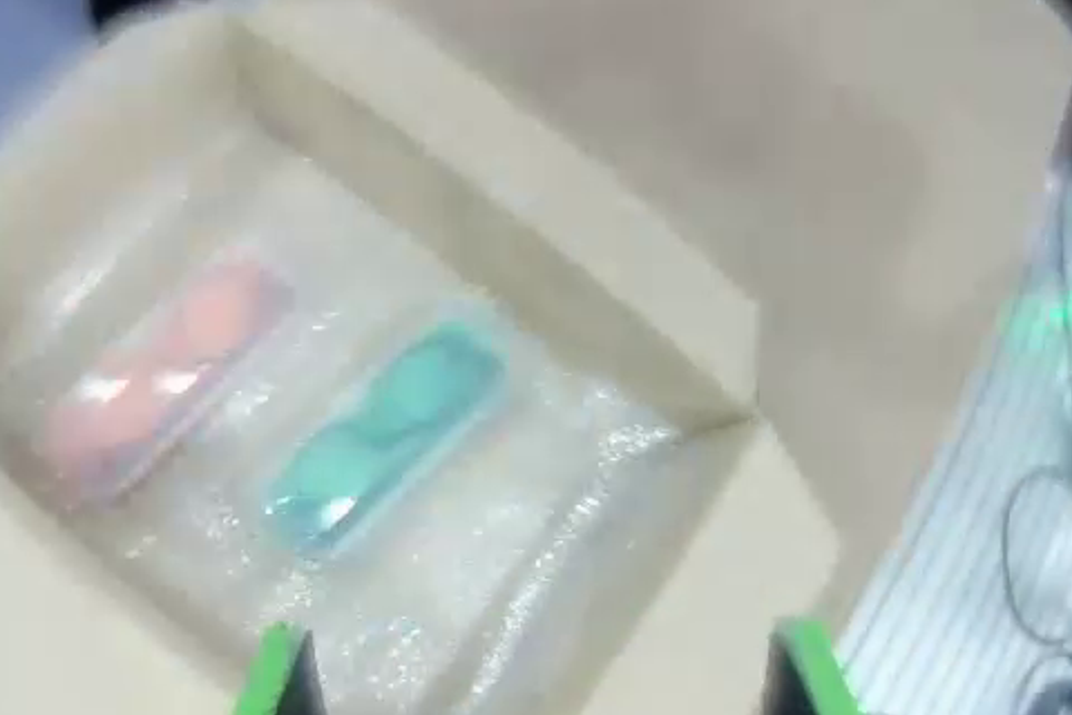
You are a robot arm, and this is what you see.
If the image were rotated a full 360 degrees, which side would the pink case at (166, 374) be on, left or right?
Left

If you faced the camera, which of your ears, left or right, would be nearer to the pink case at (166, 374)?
Right

